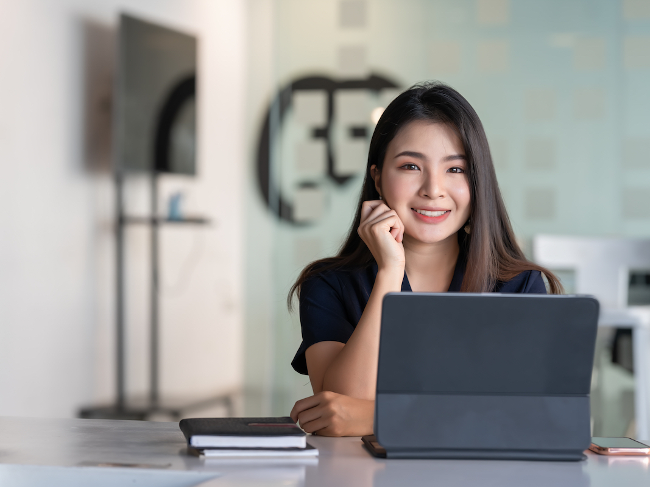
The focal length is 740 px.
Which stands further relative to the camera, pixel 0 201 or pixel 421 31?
pixel 421 31

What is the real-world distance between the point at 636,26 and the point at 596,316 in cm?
310

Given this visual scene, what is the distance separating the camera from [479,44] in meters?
3.68

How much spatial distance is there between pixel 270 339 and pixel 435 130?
99.5 inches

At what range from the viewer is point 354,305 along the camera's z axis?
1640mm

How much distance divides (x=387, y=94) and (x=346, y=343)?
2.52m

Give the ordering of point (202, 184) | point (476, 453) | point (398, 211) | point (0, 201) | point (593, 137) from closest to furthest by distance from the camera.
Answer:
point (476, 453) → point (398, 211) → point (0, 201) → point (593, 137) → point (202, 184)

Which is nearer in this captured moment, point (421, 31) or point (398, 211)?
point (398, 211)

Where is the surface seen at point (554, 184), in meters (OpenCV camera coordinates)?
(1.13, -0.29, 3.65)

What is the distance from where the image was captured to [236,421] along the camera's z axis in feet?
3.51

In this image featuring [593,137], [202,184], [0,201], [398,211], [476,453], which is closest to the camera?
[476,453]

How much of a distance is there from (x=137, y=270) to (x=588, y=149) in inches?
93.5

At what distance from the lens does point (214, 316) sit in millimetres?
4332

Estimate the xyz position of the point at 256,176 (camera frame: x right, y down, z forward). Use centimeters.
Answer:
(-37, -37, 408)

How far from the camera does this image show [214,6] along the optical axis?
14.3ft

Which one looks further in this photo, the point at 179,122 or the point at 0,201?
the point at 179,122

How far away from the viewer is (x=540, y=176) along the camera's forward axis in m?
3.66

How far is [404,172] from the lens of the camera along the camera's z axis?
5.30 ft

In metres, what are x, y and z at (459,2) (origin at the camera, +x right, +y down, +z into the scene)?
(0.66, -1.20, 3.68)

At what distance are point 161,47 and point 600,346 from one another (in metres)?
2.63

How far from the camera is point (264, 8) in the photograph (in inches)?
157

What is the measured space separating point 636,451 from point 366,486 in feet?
1.35

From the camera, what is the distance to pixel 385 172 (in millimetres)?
1653
